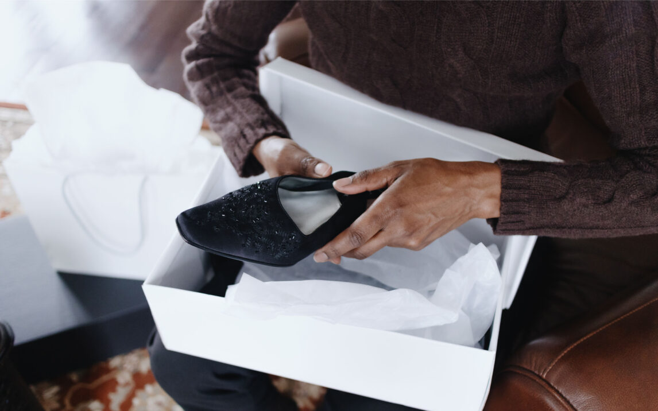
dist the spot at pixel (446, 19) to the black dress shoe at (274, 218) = 26.2 centimeters
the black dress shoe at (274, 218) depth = 60.6 centimeters
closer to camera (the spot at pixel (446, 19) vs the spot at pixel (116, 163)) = The spot at pixel (446, 19)
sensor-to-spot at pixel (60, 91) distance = 75.0 centimeters
